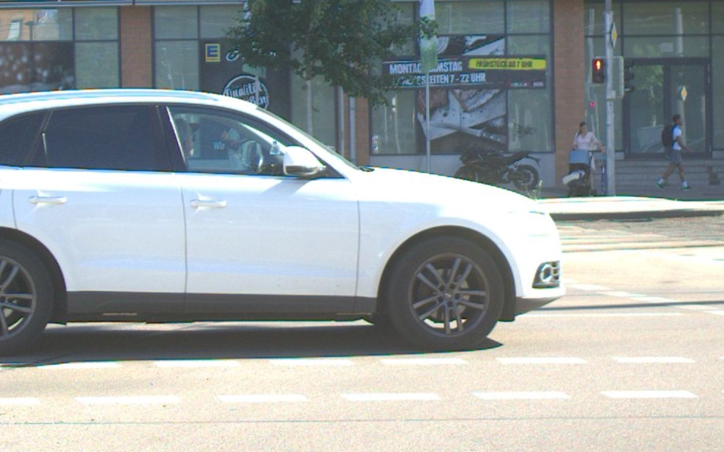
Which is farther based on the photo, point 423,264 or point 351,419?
point 423,264

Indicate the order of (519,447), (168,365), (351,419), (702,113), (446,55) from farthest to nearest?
(702,113), (446,55), (168,365), (351,419), (519,447)

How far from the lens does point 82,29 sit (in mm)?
63050

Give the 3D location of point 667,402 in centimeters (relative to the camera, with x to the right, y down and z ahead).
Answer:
(161, 93, 1353)

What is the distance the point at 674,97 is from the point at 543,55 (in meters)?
4.18

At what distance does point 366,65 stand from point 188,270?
129 feet

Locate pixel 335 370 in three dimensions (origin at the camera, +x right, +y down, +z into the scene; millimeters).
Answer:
(-154, 843, 14890)

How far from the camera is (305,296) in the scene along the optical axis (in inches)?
616

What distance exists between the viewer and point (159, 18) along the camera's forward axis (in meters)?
62.9

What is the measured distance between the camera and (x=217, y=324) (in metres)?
15.8

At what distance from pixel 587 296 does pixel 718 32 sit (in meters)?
45.5

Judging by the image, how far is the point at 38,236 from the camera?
1535cm

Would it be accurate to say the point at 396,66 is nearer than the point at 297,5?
No

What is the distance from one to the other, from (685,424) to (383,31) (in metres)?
41.6

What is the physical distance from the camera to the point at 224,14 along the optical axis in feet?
207

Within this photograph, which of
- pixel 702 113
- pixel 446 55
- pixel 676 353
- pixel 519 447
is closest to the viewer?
pixel 519 447

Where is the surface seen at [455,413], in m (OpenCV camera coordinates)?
(0.47, 0.94, 12.93)

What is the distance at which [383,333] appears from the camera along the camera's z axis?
15.7 m

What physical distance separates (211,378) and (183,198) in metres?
1.49

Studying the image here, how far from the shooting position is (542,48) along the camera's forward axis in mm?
63120

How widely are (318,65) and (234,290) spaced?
39.2m

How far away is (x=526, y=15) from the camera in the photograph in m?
63.1

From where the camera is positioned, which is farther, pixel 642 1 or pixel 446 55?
pixel 642 1
